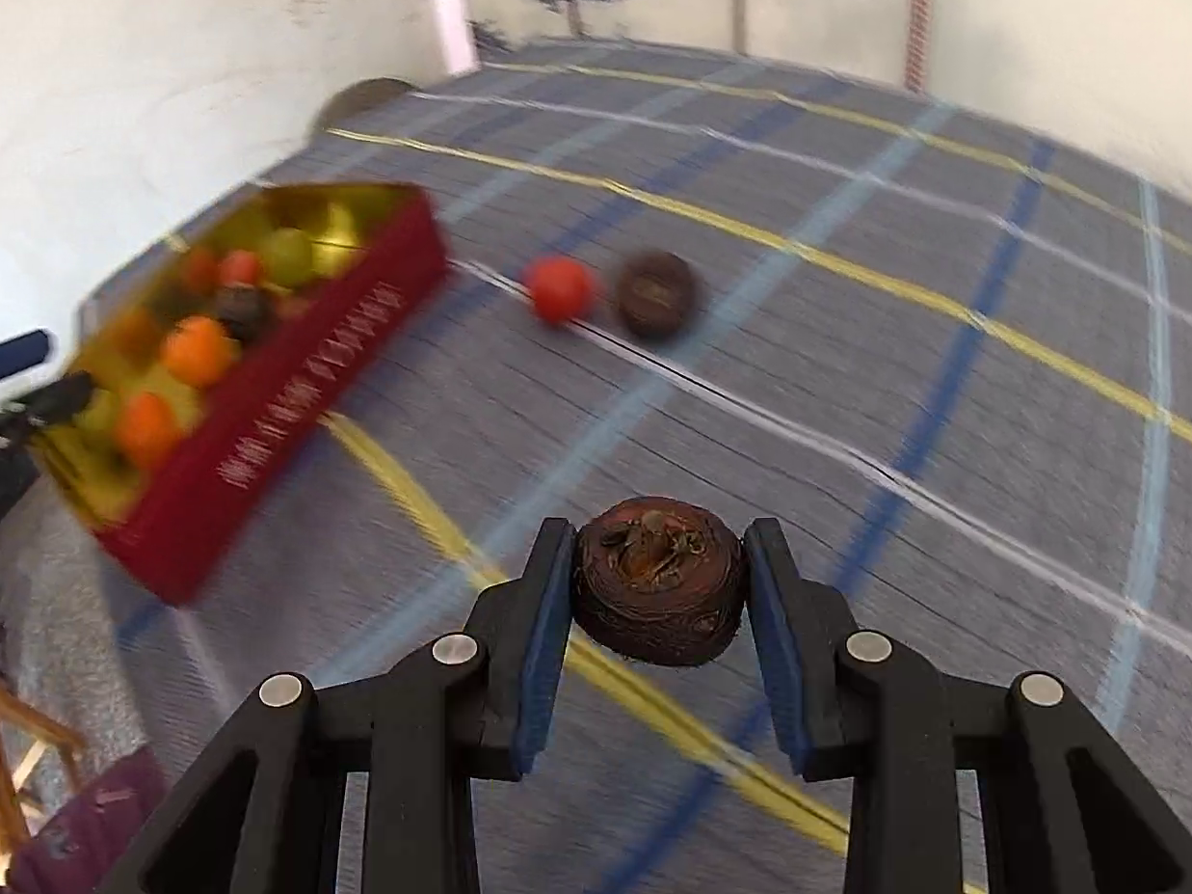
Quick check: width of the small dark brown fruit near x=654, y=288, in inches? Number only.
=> 1.4
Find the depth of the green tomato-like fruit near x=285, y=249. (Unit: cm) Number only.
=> 29.6
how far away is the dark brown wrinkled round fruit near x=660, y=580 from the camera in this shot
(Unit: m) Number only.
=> 0.104
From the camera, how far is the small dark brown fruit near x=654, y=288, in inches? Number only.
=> 9.6
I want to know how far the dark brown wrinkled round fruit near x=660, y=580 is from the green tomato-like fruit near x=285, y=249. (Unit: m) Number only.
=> 0.316
